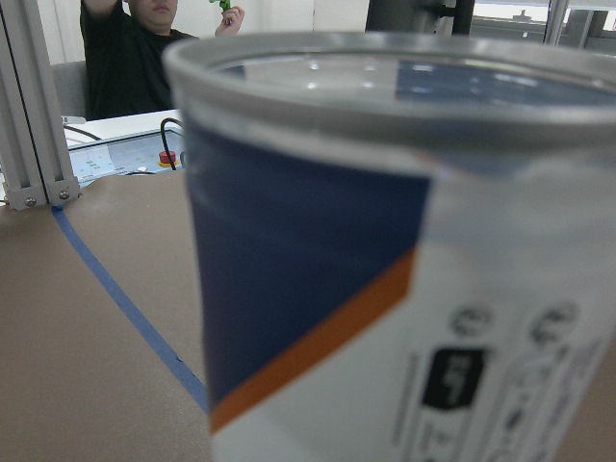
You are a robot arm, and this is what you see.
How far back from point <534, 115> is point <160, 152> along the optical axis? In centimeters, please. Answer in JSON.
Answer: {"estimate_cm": 68.5}
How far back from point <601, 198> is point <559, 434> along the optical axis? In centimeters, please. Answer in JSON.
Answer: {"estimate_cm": 13.1}
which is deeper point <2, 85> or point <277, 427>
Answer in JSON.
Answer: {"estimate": "point <2, 85>"}
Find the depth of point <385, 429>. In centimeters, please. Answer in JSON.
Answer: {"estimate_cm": 13.2}
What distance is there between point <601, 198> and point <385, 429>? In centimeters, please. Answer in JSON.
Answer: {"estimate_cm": 8.8}
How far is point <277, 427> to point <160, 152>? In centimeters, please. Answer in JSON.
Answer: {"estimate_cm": 74.0}
